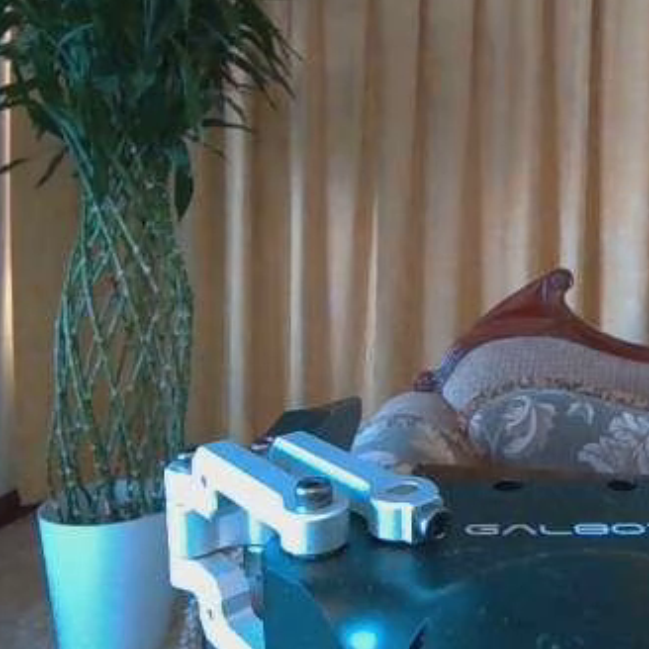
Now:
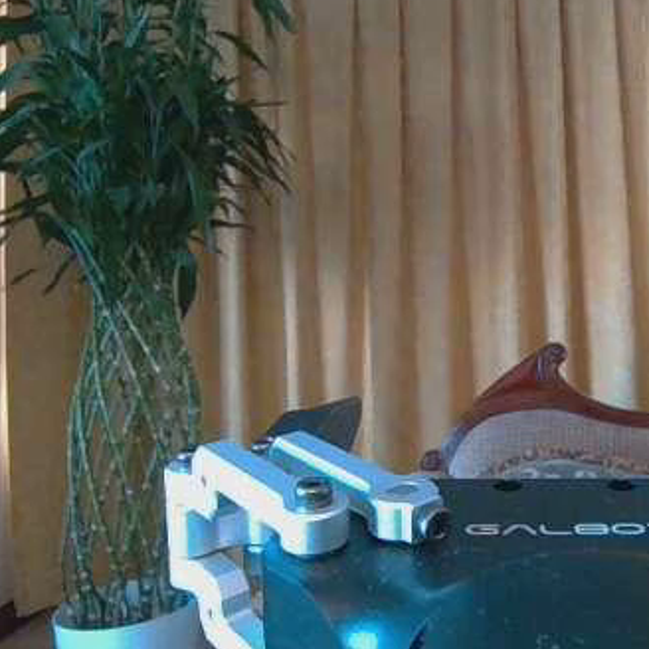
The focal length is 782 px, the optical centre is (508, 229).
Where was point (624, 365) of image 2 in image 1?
[636, 296]
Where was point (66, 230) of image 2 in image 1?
[55, 120]
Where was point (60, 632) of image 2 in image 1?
[44, 525]
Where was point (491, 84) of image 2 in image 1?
out of view
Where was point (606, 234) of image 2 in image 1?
[628, 160]
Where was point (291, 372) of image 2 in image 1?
[295, 286]
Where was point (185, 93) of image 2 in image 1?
out of view
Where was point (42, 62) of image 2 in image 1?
out of view
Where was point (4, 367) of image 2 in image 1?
[9, 261]
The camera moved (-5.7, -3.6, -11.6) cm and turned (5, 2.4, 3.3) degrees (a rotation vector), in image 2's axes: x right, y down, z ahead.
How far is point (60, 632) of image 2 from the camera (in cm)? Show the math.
Match in image 1: (44, 525)
Lens distortion: small
Without the rotation = (44, 525) rotated by (-5, -2.4, -3.3) degrees = (0, 645)
Disparity in x = 0 - 60 = -60 px
Pixels from centre = 0 - 508 = -508 px
Depth = (focal length · move right - pixels from centre · move ahead) / disparity = (782 · (-5.7) - (-508) · (-11.6)) / (-60) = (-4457.4 - 5892.8) / (-60) = -10350.2 / (-60) = 172.5 cm
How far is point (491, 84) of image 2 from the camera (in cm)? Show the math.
Match in image 1: out of view, so can't triangulate
Depth ≈ 258.3 cm
